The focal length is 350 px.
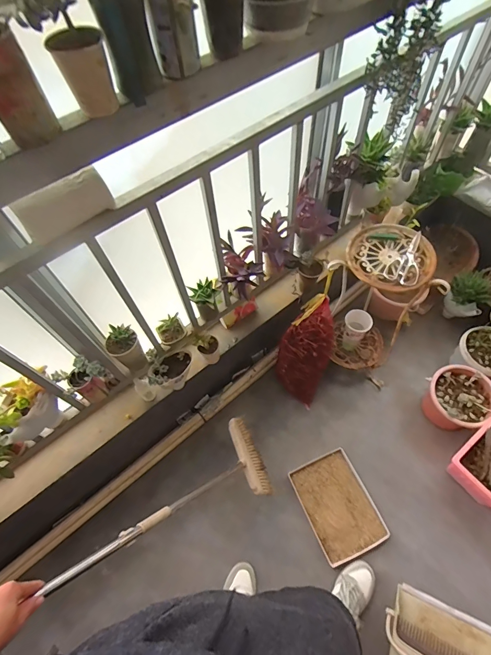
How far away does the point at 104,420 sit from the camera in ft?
3.46

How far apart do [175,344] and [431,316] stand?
3.539ft

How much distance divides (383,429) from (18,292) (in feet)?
3.69

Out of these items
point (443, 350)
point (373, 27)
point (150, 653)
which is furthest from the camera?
point (443, 350)

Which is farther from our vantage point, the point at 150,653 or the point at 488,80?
the point at 488,80

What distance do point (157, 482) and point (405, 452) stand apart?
0.84 metres

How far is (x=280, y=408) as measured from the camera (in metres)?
1.34

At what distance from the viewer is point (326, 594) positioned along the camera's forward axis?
31.85 inches

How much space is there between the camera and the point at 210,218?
31.51 inches

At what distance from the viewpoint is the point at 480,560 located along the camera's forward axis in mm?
1077

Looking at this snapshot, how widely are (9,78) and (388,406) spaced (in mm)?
1345

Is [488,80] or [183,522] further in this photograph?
[488,80]

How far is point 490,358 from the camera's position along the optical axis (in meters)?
1.23

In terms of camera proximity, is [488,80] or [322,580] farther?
[488,80]

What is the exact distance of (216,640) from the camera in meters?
0.40

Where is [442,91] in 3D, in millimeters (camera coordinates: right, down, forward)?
(622, -746, 1107)

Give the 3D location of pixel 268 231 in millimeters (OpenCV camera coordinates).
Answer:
(68, -286, 1043)

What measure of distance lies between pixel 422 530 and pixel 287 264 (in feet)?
3.18

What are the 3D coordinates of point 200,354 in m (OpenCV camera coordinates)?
(-0.137, 0.082, 1.072)

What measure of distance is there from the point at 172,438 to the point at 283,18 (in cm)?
116.9

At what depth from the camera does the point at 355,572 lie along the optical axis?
102.6 centimetres

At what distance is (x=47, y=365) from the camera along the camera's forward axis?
2.722ft

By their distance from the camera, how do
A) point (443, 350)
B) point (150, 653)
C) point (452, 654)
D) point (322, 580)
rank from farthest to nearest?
point (443, 350), point (322, 580), point (452, 654), point (150, 653)
